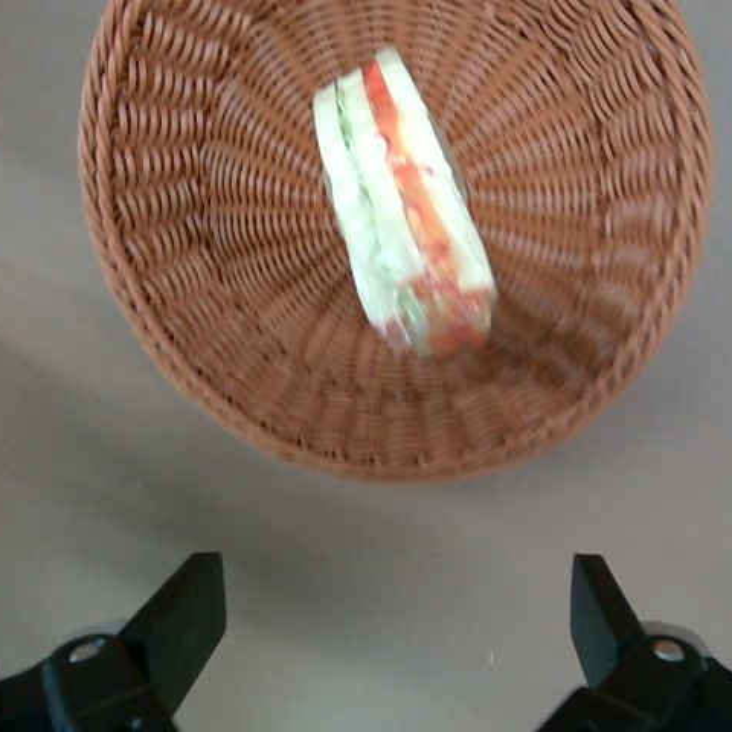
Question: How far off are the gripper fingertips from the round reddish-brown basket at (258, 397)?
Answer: 18.8 cm

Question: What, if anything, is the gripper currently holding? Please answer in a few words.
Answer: Nothing at all

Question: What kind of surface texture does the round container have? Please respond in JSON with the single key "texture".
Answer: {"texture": "woven"}

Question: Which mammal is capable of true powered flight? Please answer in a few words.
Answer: The bat

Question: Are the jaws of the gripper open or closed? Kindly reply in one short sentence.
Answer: The jaws of the gripper are open.

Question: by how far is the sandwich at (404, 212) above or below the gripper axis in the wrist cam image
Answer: up 10.2 cm

